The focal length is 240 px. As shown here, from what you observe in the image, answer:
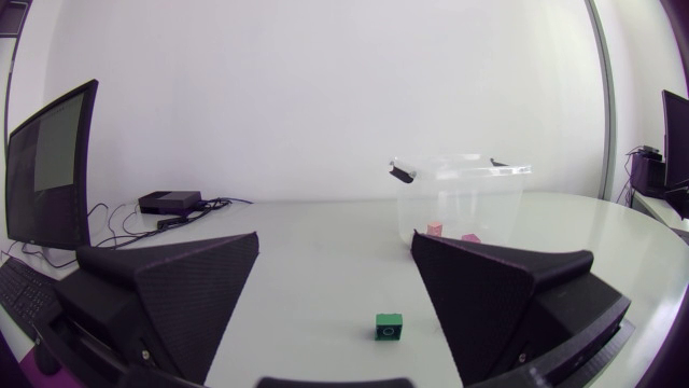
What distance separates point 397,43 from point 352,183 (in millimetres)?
495

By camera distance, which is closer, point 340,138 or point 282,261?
point 282,261

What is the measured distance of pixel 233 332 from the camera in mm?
254

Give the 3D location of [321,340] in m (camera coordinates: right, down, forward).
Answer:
(-0.016, 0.203, 0.253)

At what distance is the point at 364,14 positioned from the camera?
0.683 metres

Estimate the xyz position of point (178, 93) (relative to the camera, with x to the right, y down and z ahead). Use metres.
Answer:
(-0.592, -0.313, 0.751)

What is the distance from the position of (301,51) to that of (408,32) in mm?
363

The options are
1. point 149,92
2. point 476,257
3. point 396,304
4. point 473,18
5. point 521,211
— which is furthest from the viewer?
point 149,92

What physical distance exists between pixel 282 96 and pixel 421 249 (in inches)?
29.18

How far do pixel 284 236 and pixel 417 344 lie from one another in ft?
1.299

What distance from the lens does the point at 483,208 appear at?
39.9 cm

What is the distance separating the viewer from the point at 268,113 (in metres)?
0.762

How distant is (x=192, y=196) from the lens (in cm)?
72.5

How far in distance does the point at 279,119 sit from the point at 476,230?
0.646 m

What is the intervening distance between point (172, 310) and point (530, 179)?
1.121 meters

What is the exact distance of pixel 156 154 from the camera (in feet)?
2.629

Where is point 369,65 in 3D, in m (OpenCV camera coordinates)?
(0.114, -0.354, 0.721)

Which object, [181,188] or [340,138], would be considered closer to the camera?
[340,138]

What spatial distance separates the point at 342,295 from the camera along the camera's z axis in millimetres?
340

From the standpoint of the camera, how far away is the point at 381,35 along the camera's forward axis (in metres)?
0.698

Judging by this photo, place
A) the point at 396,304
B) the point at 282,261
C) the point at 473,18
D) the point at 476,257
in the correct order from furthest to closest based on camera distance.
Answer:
1. the point at 473,18
2. the point at 282,261
3. the point at 396,304
4. the point at 476,257

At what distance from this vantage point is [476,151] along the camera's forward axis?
0.764 m

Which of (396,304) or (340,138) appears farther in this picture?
(340,138)
